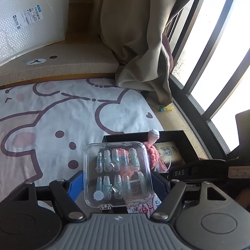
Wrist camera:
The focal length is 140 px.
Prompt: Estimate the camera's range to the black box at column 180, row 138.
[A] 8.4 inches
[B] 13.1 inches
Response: B

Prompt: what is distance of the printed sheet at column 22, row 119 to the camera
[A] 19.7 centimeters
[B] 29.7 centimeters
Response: B

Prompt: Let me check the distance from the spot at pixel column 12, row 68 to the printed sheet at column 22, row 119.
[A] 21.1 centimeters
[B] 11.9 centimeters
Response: A

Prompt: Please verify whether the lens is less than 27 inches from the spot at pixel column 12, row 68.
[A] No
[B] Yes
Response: B

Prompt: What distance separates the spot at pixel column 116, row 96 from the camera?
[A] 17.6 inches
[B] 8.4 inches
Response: A

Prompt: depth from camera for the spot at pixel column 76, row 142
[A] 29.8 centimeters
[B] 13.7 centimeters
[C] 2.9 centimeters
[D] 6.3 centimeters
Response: A

